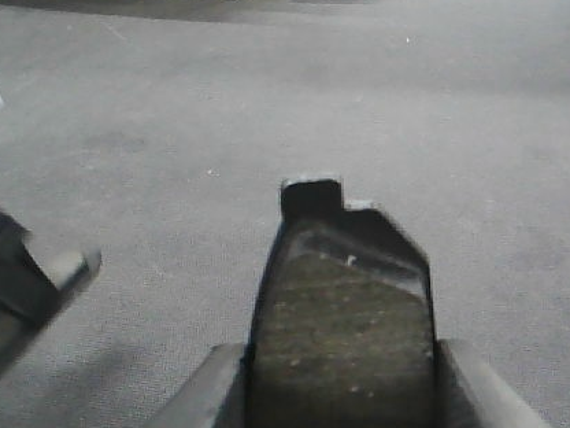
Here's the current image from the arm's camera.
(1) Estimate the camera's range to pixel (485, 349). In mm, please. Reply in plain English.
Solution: 460 mm from the camera.
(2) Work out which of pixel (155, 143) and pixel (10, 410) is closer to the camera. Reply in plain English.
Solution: That would be pixel (10, 410).
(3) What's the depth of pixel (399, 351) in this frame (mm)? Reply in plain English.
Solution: Approximately 111 mm.
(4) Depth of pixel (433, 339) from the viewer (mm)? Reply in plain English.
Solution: Its depth is about 120 mm.
